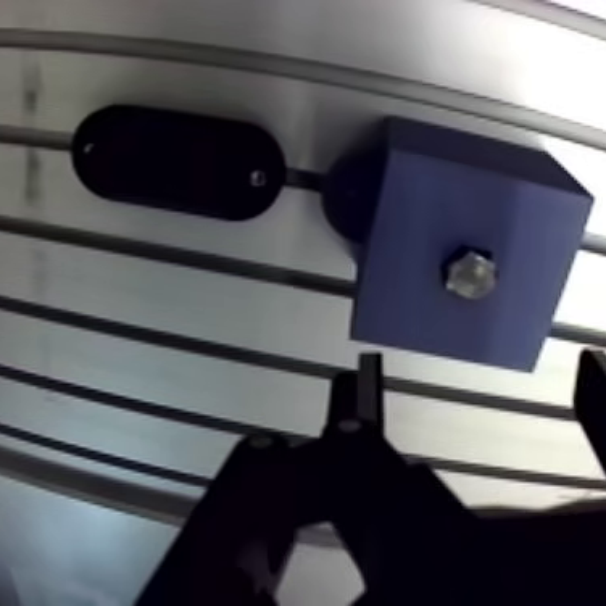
Q: Tell me how wide the bolt at (468, 274) is.
A) 0.017 meters B) 0.034 meters
A: A
Q: If you measured straight from the blue block at (500, 202) to the bolt at (468, 274) with a ruler, what would you get?
A: 0.028 meters.
Q: Given the blue block at (500, 202) and the black oblong holder at (178, 158), return the one closer to the camera.
A) the black oblong holder B) the blue block
A: B
